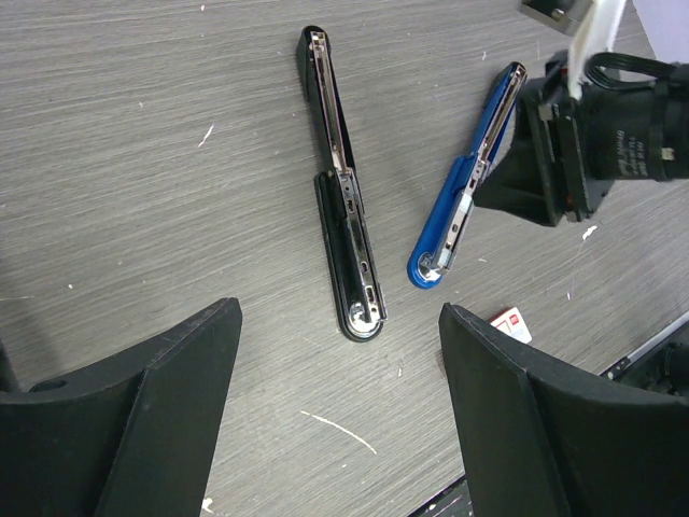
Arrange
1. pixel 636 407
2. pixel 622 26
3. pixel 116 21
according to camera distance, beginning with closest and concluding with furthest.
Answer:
1. pixel 636 407
2. pixel 116 21
3. pixel 622 26

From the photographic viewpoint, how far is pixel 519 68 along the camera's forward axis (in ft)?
1.55

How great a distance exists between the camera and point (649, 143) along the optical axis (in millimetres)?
231

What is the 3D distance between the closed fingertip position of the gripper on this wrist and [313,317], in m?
0.22

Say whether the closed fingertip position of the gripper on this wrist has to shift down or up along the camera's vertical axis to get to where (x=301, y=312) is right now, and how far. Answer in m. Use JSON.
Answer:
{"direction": "down", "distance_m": 0.028}

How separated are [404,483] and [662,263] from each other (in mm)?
455

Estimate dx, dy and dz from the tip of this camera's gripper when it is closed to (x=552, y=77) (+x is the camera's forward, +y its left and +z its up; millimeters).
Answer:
(102, -127, 127)

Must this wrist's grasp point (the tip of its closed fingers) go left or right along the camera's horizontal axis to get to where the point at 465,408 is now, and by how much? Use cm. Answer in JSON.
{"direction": "right", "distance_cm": 3.6}

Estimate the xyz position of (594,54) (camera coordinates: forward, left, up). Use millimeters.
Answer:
(239, -143, 118)

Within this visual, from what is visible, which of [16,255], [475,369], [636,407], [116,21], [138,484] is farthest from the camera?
[116,21]

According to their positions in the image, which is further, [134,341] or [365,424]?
[365,424]

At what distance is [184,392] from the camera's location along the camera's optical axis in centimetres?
9.9

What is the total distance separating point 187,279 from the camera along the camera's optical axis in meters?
0.34

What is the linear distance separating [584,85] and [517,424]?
9.23 inches

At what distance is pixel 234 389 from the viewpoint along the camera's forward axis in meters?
0.33

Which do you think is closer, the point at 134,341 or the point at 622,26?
the point at 134,341

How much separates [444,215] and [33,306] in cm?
35.4

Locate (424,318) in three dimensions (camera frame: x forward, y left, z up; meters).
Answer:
(0.409, -0.077, -0.056)

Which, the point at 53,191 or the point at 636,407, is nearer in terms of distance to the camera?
the point at 636,407

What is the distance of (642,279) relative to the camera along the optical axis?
534 mm

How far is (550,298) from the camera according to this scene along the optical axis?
47.2 centimetres

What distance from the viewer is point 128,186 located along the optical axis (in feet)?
1.09

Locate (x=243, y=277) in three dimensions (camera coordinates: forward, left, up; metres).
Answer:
(0.352, 0.084, -0.014)

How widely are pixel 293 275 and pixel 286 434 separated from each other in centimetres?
13.1

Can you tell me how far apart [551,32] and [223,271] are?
1.729ft

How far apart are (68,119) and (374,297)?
0.28 meters

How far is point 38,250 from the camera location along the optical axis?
0.988ft
